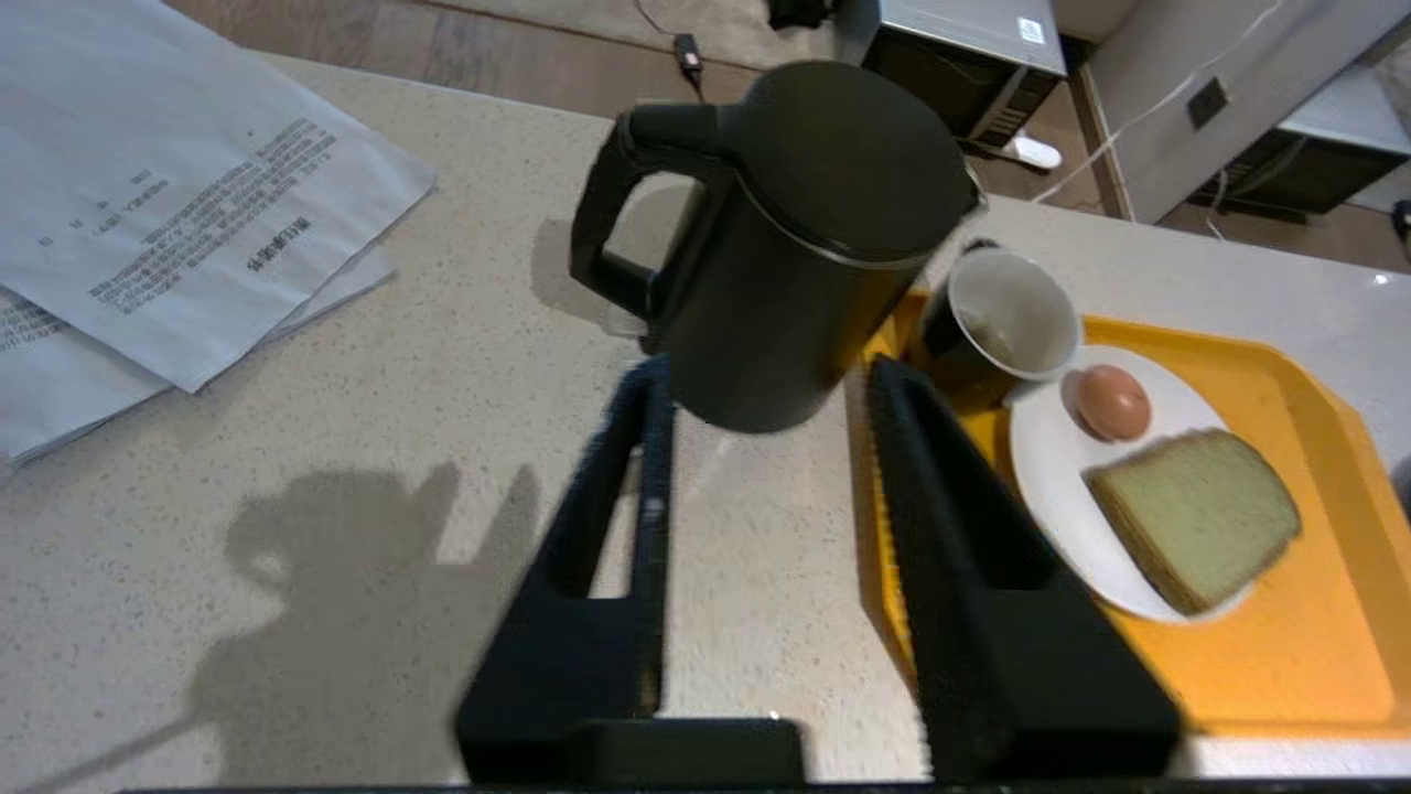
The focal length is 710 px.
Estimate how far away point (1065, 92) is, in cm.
212.7
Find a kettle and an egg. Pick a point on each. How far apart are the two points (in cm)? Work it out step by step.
Kettle: pixel (835, 194), depth ≈ 31.1 cm
Egg: pixel (1115, 404), depth ≈ 49.1 cm
Difference across the image ≈ 24.8 cm
Depth difference = 49.1 - 31.1 = 18.0 cm
Total distance = √(difference across the image² + depth difference²) = √(24.8² + 18.0²) = 30.6 cm
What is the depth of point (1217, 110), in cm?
164.0
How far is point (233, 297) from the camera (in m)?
0.412
